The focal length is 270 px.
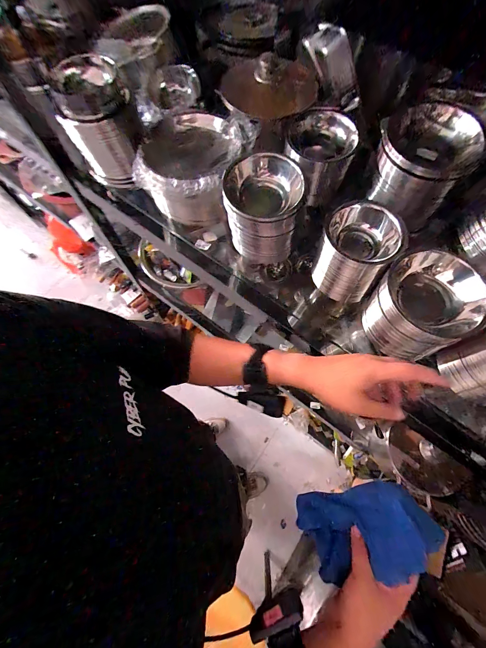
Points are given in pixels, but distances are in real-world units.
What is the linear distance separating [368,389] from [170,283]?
2.523ft

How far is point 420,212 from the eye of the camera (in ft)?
1.611

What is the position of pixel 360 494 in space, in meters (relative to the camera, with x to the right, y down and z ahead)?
(0.166, 0.241, 0.385)

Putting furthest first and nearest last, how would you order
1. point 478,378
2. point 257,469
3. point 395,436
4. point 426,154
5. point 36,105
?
point 257,469
point 395,436
point 36,105
point 426,154
point 478,378

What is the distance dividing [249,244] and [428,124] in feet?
1.133

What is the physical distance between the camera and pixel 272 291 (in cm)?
106.5

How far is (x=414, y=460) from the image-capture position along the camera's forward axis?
779 millimetres

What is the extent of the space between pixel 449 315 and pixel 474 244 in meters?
0.212

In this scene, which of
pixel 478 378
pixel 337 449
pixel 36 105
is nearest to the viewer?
pixel 478 378

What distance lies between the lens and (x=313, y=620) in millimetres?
329

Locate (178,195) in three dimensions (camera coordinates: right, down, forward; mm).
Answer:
(-115, -228, 485)

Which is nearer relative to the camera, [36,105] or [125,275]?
[36,105]

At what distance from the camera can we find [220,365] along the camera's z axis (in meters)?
0.417

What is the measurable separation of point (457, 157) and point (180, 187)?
0.452 metres

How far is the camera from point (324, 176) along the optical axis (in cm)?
52.6

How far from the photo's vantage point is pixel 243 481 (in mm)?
1238

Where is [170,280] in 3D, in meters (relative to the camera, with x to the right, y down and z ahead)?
(-0.252, -0.152, 0.943)

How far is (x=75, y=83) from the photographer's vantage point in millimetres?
479

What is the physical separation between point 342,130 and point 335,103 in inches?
5.47

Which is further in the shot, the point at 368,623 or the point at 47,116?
the point at 47,116

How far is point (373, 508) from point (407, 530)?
4.2 centimetres

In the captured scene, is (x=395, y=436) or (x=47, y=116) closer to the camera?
(x=47, y=116)

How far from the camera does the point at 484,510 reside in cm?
64.9
